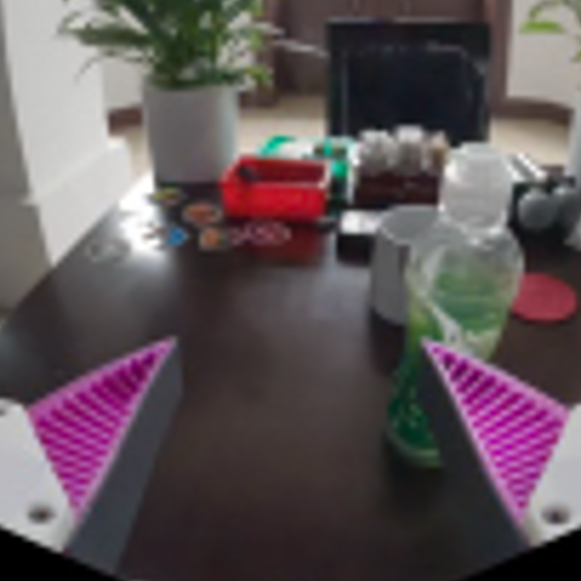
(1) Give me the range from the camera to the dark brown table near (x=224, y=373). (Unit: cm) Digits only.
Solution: 44.5
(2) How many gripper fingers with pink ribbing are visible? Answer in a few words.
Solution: Two gripper fingers
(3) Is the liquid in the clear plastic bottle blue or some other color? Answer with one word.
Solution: Green
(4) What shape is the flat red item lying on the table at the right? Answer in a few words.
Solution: Round, like a disc
